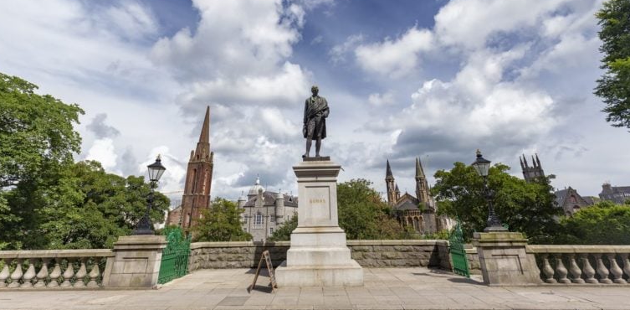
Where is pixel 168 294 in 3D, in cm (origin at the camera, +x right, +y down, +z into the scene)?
(-325, 309, 608)

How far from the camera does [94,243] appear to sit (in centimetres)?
2414

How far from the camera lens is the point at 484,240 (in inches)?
280

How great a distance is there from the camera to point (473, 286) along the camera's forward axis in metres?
6.57

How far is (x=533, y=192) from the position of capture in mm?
22912

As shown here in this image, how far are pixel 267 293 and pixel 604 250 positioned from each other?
825 cm

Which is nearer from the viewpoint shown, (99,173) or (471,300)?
(471,300)

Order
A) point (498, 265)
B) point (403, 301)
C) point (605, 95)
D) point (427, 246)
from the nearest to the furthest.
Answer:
point (403, 301), point (498, 265), point (427, 246), point (605, 95)

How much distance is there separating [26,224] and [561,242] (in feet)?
123

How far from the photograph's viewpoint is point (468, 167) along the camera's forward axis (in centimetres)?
2626

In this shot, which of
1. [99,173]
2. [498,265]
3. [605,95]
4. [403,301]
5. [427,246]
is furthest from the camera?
[99,173]

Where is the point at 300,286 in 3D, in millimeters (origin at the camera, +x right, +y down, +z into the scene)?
(-348, 3247, 6797)

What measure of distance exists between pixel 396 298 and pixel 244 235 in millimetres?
39885

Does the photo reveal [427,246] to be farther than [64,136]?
No

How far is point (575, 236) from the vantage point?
20.7 m

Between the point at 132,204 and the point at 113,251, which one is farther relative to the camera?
the point at 132,204

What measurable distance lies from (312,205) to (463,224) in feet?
78.9

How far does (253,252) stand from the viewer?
10.9 metres

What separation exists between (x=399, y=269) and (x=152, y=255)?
7.96 m

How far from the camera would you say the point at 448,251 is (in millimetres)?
9472

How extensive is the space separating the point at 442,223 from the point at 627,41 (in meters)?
71.0

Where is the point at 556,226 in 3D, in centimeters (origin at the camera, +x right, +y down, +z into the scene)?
(1917, 562, 2191)

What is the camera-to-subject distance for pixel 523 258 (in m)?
6.95
